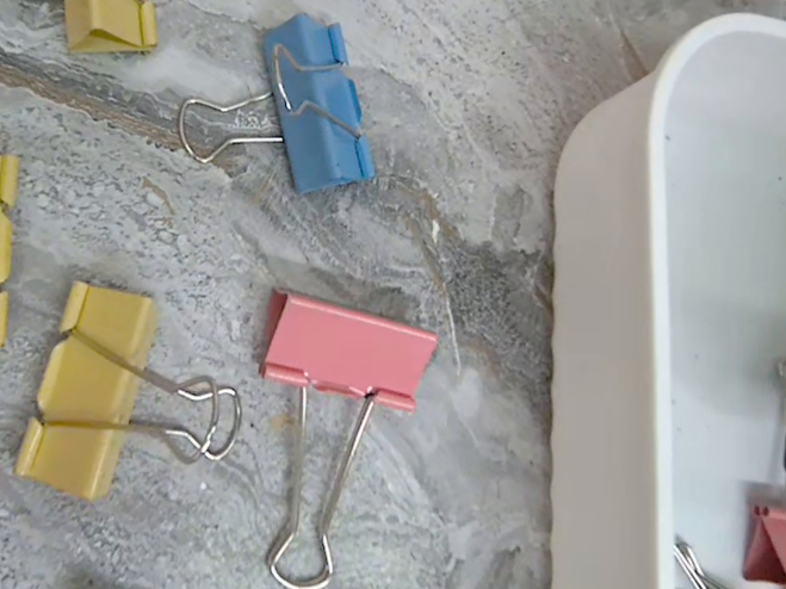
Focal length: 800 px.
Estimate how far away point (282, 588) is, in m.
0.24
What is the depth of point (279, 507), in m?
0.24
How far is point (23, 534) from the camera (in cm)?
21.6
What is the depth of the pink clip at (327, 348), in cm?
25.3
